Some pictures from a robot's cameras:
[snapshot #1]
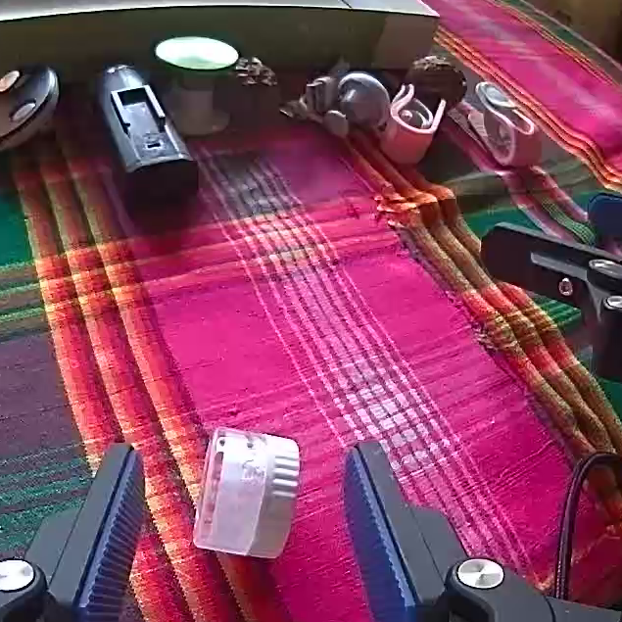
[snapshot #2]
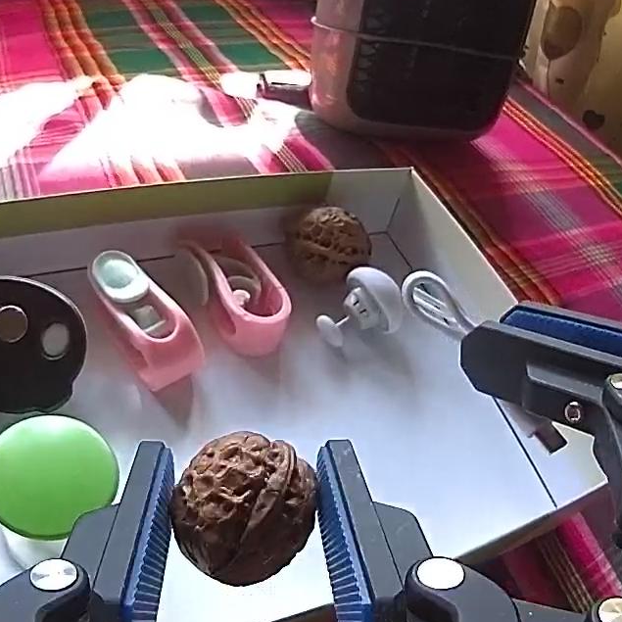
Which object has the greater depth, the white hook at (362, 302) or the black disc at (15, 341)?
the white hook
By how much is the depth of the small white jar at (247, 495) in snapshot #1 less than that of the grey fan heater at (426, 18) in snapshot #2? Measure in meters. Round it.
0.15 m
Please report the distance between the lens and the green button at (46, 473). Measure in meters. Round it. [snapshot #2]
about 0.13 m
